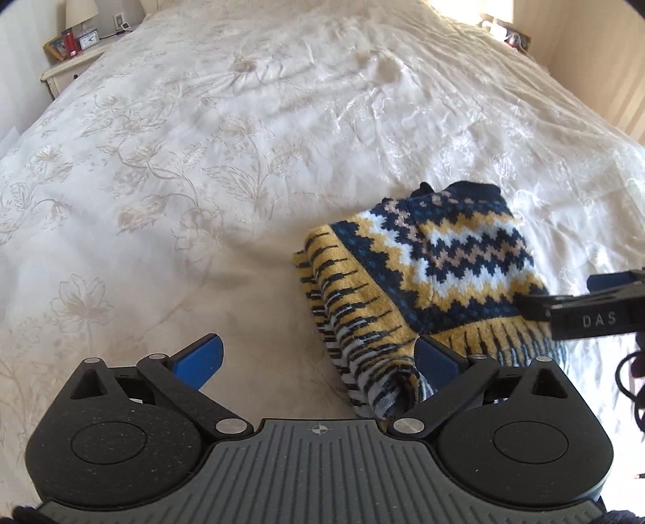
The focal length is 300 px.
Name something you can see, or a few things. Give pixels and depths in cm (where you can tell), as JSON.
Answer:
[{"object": "small knitted sweater", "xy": [435, 277]}, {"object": "bed", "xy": [210, 169], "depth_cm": 29.3}, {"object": "nightstand", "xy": [73, 61]}]

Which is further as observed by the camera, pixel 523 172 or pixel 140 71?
pixel 140 71

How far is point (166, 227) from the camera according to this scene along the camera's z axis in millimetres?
253

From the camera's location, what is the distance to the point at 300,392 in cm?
18.1

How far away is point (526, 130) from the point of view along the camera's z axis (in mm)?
423

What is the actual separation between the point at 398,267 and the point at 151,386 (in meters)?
0.163

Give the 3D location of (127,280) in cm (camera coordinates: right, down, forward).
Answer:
(-16.7, 1.0, 22.3)

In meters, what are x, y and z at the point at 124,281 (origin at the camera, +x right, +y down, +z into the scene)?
(-0.170, 0.010, 0.222)

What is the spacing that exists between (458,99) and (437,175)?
0.285 meters

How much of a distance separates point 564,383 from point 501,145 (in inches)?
17.56

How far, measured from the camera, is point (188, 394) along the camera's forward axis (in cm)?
7.3

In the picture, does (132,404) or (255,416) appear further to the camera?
(255,416)

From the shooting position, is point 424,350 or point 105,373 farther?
point 424,350

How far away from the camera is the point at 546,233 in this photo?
290mm

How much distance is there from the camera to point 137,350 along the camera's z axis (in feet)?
0.614

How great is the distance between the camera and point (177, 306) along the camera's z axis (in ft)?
0.711

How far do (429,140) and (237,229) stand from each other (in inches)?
10.94

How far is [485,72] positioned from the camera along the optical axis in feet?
2.028
